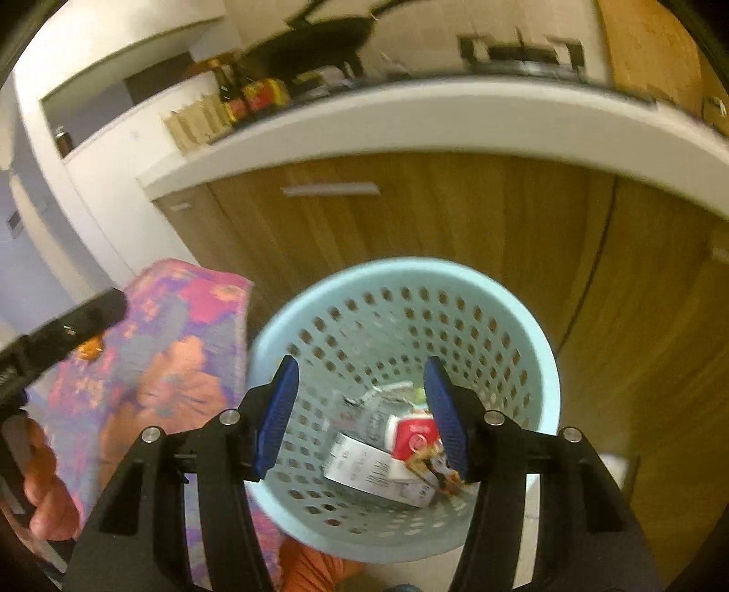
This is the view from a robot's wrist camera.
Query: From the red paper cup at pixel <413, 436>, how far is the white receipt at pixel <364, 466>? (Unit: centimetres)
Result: approx 6.2 centimetres
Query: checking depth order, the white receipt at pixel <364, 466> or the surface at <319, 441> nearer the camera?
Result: Should be the white receipt at pixel <364, 466>.
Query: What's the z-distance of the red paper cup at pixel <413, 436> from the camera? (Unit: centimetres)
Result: Close to 27.3 centimetres.
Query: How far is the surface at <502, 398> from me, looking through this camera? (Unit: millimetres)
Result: Approximately 250 millimetres.
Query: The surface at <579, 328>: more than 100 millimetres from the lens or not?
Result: yes
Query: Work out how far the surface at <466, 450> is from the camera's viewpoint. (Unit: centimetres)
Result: Close to 6.6 centimetres.
